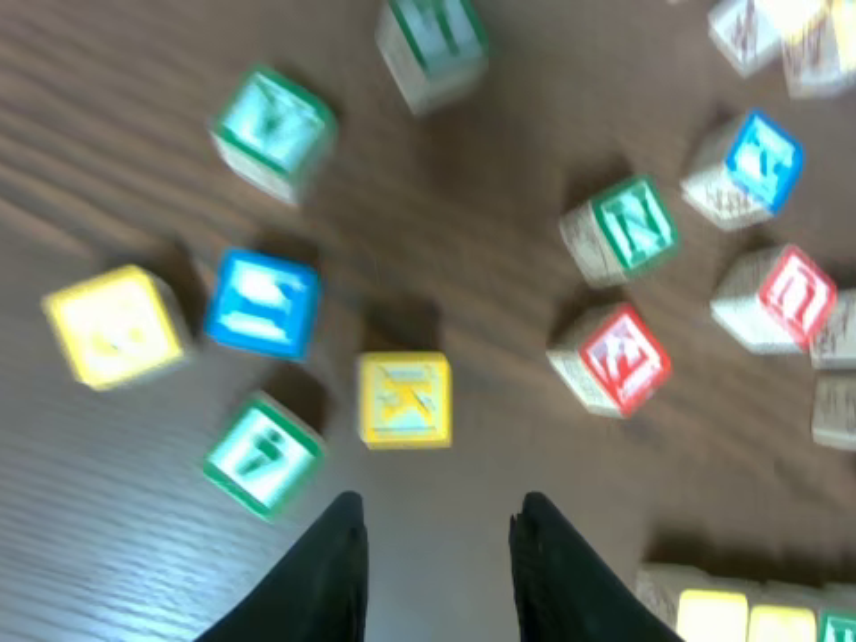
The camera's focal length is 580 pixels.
> How far should you strafe to line up with the blue block at (263, 305)?
The TCP must translate sideways to align with the blue block at (263, 305), by 0.057 metres to the left.
> Left or right of the claw is the butterfly block at (746, 166)?
The lateral correction needed for the butterfly block at (746, 166) is to the right.
> What advance is still needed to bring the fingertips level with the butterfly block at (746, 166)?
Projected onto the approach axis, the distance from the fingertips to the butterfly block at (746, 166) comes to 0.169 metres.
